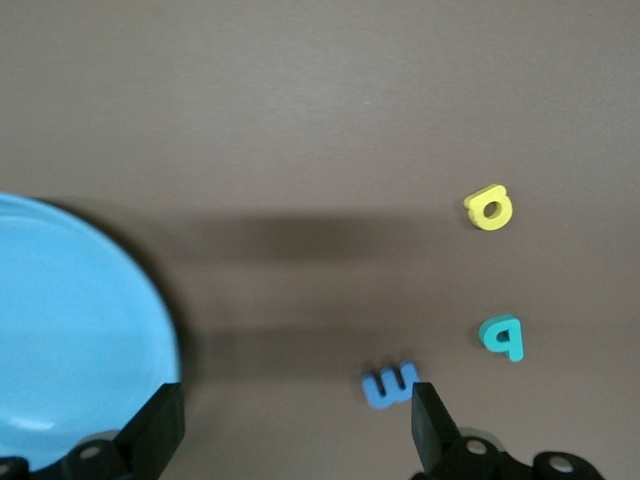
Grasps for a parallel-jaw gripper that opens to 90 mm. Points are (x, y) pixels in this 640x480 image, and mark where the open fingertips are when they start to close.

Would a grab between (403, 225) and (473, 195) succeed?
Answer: No

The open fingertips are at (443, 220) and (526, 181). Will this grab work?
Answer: Yes

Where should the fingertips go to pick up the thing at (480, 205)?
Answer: [[453, 225], [521, 191]]

